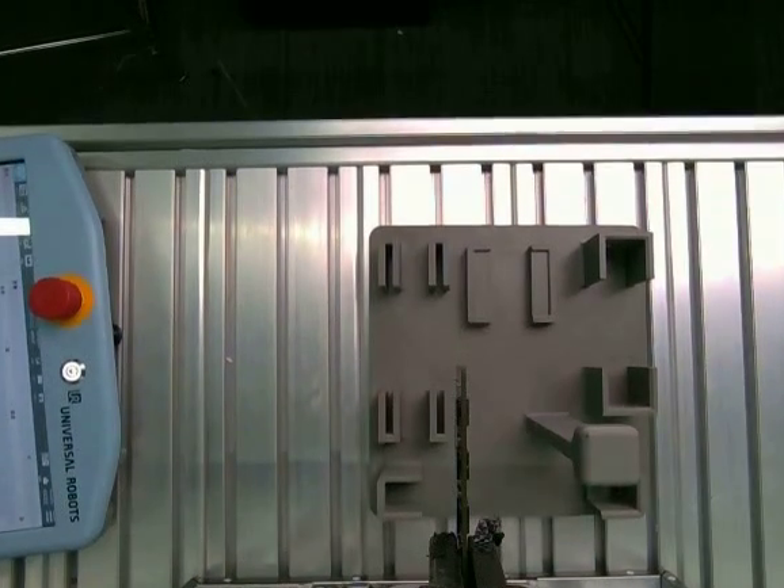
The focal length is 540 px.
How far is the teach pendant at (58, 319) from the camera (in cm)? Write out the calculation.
True size ≈ 28.8 cm
Edges: (58, 140), (58, 550)
Size in pixels = 550 − 140 = 410 px
Distance = focal length × true size / size in pixels = 540 × 28.8 / 410 = 37.9 cm
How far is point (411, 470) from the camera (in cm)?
36.9
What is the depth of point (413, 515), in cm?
35.9
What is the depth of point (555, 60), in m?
1.241
